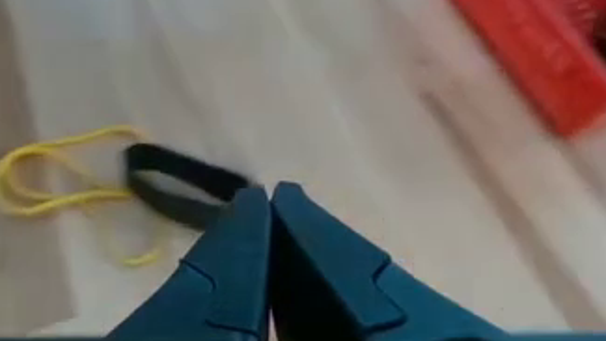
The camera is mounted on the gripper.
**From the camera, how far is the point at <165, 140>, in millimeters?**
Its depth is about 272 mm.

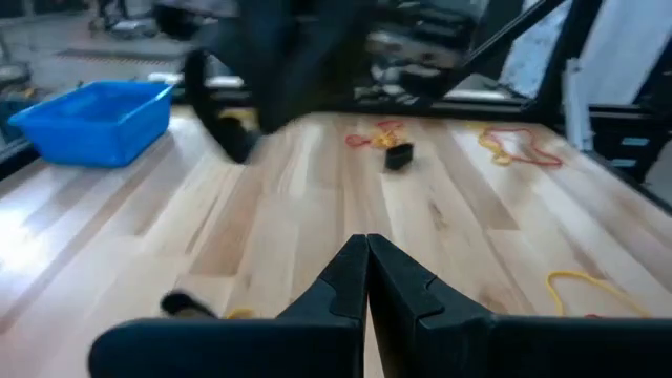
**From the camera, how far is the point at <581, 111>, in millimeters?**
Its depth is about 522 mm.

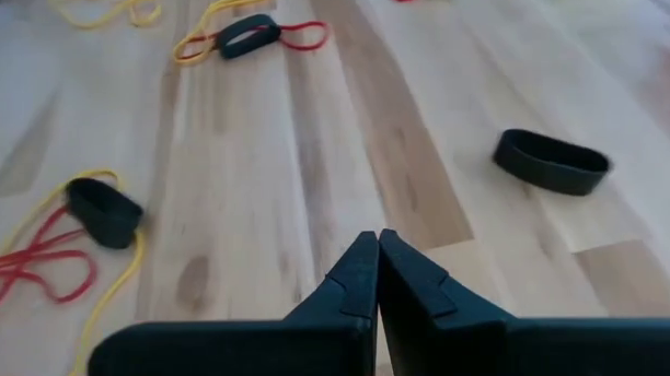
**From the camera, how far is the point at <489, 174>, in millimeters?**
Its depth is about 209 mm.

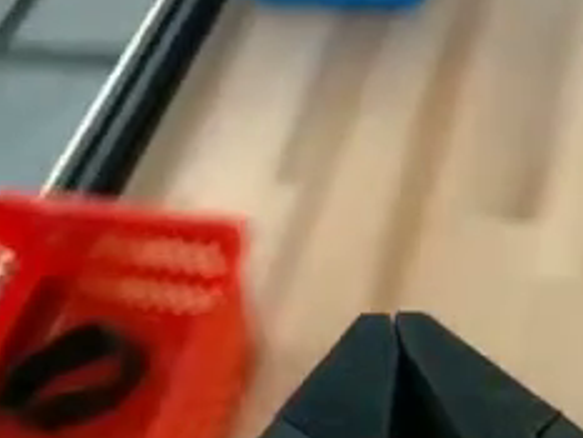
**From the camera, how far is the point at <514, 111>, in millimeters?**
Its depth is about 331 mm.

